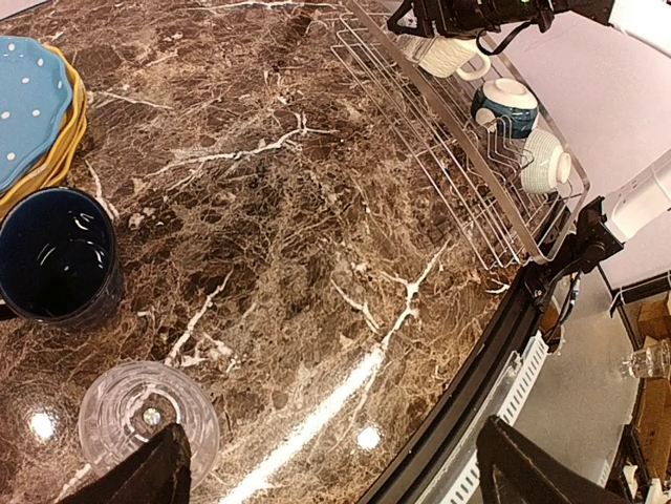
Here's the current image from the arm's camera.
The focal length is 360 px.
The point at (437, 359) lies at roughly 376 millimetres from the camera.
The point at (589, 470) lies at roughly 442 millimetres from the camera.
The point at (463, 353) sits 394 millimetres from the camera.
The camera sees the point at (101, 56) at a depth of 314 millimetres.
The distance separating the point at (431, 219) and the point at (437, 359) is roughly 172 millimetres.
